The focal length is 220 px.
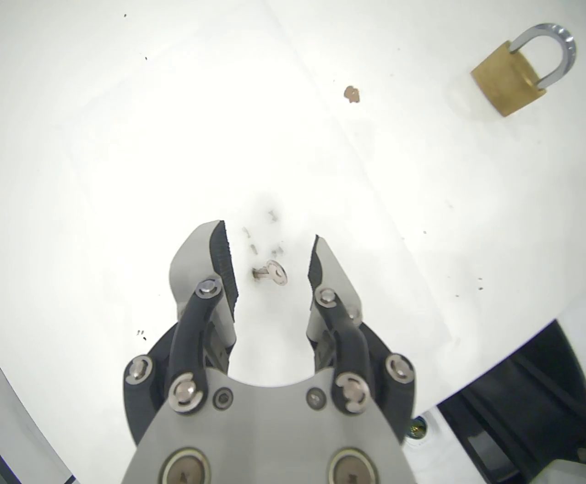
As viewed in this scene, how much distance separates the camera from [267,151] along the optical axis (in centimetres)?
16.7

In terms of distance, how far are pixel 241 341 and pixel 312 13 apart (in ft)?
0.875

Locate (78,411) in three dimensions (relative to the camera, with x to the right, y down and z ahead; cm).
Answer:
(-18.3, 15.3, 18.1)

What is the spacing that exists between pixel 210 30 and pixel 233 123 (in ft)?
0.266

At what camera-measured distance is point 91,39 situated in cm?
17.1

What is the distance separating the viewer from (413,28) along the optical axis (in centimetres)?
16.0

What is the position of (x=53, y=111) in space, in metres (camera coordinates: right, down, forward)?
(-0.197, -0.117, 0.173)

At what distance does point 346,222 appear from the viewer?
6.52 inches

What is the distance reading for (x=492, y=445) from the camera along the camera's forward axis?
0.405 m

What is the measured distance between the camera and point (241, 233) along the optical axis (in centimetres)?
16.9

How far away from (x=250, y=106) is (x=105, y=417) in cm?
29.2

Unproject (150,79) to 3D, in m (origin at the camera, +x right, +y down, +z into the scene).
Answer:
(-0.103, -0.135, 0.169)

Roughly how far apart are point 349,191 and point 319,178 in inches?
0.99

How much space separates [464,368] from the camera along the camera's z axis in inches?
6.48

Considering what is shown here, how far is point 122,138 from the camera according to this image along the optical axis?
0.171 meters

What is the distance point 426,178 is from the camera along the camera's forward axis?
163 millimetres

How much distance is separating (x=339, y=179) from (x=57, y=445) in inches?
14.47

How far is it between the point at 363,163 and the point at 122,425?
0.299m
